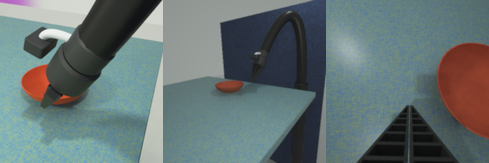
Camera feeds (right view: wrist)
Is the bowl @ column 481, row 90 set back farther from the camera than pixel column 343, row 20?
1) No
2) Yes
1) No
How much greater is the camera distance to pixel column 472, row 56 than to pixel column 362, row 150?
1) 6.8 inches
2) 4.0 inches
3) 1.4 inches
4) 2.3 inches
4) 2.3 inches
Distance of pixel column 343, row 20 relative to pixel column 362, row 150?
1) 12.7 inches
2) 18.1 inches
1) 12.7 inches
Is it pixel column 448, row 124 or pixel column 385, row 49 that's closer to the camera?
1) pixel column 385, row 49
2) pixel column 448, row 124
2) pixel column 448, row 124
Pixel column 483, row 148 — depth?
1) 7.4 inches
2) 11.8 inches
1) 7.4 inches
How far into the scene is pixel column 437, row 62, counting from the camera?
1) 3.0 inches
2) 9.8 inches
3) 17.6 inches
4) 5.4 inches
2) 9.8 inches
